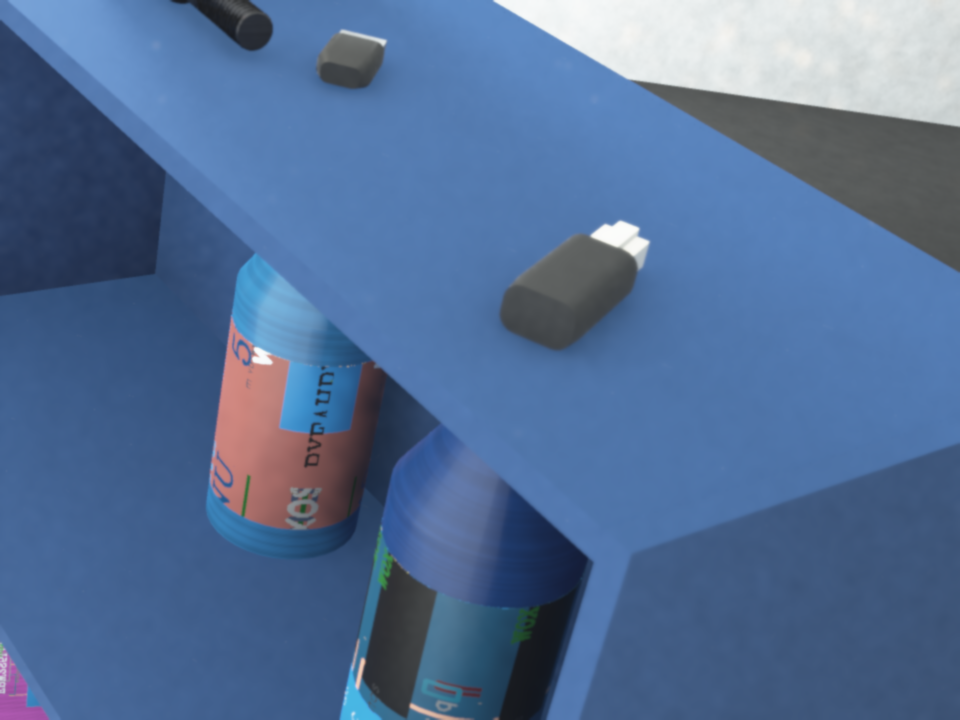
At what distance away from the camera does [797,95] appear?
13.105 ft

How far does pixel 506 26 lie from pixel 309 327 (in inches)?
5.02

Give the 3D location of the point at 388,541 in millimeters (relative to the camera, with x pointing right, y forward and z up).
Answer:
(-27, 449, -54)

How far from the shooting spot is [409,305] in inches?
12.64

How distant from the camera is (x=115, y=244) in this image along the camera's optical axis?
74.4 cm

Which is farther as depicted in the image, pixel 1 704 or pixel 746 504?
pixel 1 704

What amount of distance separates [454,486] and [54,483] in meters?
0.238

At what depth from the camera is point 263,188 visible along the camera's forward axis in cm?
35.7

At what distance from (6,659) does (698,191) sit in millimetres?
422

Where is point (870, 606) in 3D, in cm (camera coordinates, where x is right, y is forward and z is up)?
(8.7, 33.2, -5.5)

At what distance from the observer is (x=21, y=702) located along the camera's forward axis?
69.2cm

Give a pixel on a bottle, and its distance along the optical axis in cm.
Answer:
(290, 424), 55.9 cm

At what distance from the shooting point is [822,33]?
391.2 centimetres

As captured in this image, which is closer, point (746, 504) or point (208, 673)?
point (746, 504)

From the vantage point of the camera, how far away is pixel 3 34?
0.652 metres

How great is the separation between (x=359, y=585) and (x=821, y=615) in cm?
29.5

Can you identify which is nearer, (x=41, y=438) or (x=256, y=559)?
(x=256, y=559)

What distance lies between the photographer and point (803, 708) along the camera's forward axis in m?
0.339
